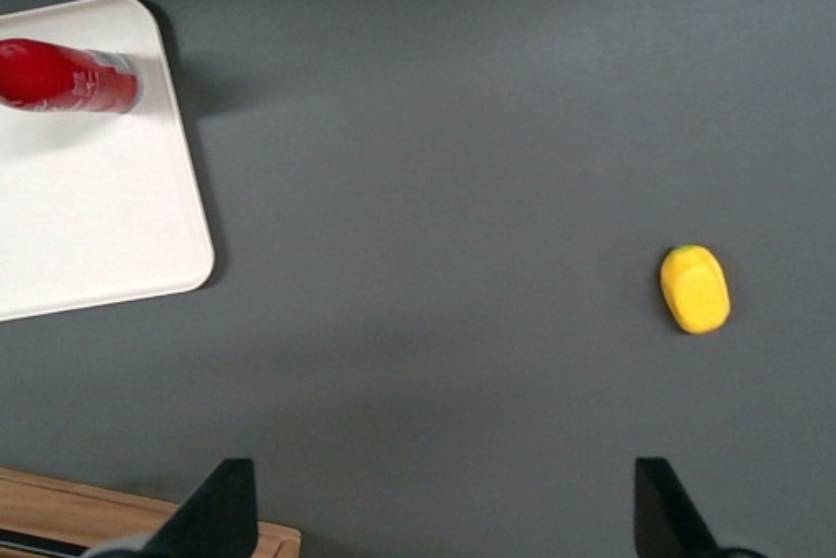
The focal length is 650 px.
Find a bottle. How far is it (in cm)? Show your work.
Location: (40, 77)
Edges: (39, 111), (40, 41)
Size in the image = √((40 − 39)² + (111 − 41)²) = 70 px
True size ≈ 4.9 cm
Distance = focal length × true size / size in the image = 650 × 4.9 / 70 = 45.5 cm
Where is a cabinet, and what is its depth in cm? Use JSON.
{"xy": [87, 537], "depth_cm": 56.6}
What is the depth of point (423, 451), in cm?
62.6
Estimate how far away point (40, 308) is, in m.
0.609
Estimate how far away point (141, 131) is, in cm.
57.6
